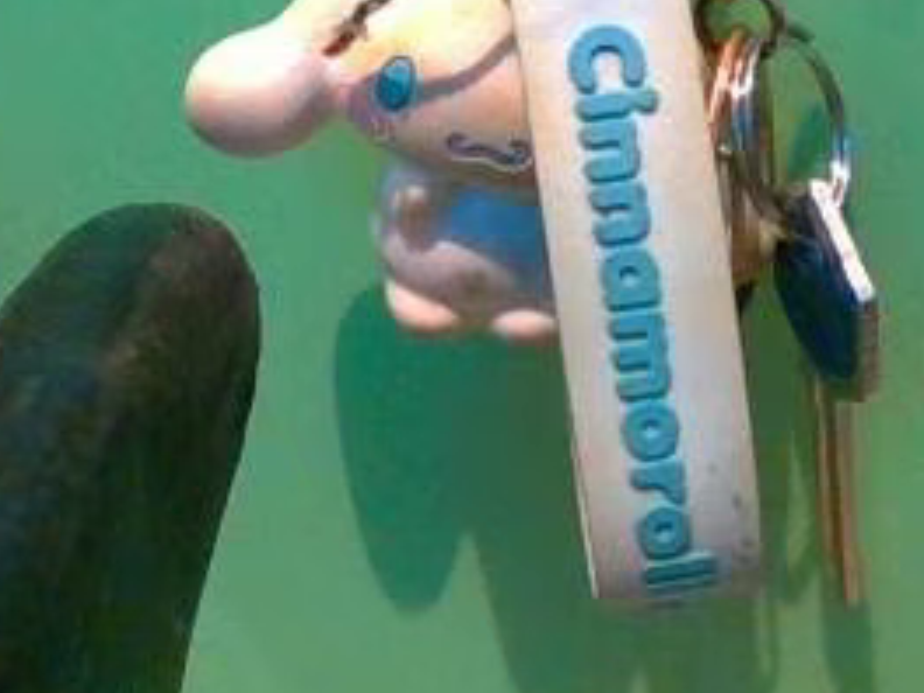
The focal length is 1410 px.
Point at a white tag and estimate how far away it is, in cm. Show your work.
Position in the image: (603, 22)
Endpoints: (547, 243), (723, 216)
Span in pixels = √((723 − 547)² + (243 − 216)²) = 178 px
Physical span ≈ 1.4 cm
Depth = focal length × physical span ÷ span in pixels = 1410 × 1.4 ÷ 178 = 11.1 cm
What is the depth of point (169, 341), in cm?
8.6
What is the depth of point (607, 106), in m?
0.104
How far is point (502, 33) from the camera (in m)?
0.107
